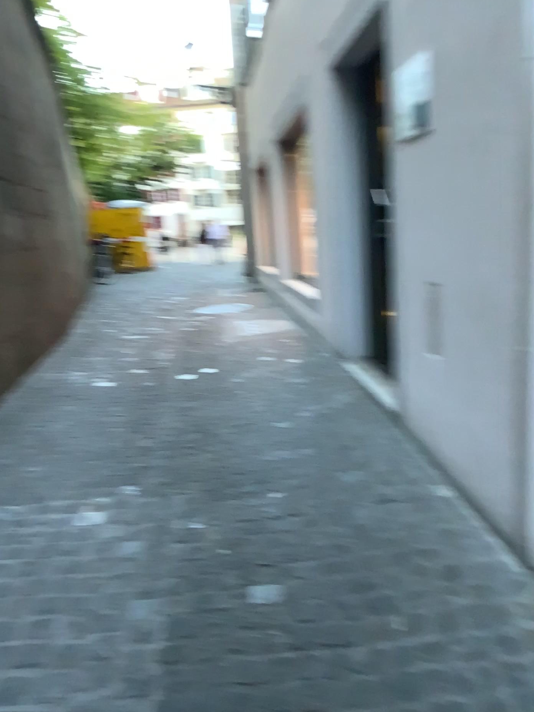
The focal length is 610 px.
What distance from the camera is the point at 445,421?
2207mm

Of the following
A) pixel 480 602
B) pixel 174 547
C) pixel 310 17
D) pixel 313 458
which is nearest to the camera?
pixel 480 602

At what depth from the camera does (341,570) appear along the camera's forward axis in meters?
2.08

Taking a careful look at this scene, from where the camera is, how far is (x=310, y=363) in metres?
4.81

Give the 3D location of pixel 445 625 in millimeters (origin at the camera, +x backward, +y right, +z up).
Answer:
(-1785, 517, -781)

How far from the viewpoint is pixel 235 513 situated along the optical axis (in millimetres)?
2542

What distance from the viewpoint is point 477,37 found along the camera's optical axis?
173 cm

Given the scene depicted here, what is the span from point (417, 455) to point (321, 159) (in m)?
2.38

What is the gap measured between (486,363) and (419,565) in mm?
731

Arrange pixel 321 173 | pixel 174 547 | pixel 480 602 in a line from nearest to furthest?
1. pixel 480 602
2. pixel 174 547
3. pixel 321 173

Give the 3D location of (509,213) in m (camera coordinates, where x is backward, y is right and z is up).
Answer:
(-1.80, 0.71, 0.42)

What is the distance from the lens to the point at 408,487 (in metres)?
2.62

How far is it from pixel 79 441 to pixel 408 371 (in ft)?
6.37

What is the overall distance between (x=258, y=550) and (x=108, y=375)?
9.41 feet

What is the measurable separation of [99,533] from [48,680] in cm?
78

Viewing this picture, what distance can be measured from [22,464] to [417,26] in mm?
2663

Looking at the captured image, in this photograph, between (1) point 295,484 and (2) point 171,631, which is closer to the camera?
(2) point 171,631

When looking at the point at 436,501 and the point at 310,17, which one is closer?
the point at 436,501

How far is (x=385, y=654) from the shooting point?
170 cm

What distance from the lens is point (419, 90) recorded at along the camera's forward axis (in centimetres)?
211

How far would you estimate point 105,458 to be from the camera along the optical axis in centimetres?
320

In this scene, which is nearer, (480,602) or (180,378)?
(480,602)

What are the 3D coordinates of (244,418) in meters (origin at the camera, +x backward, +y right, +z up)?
(-3.69, -0.14, -0.38)
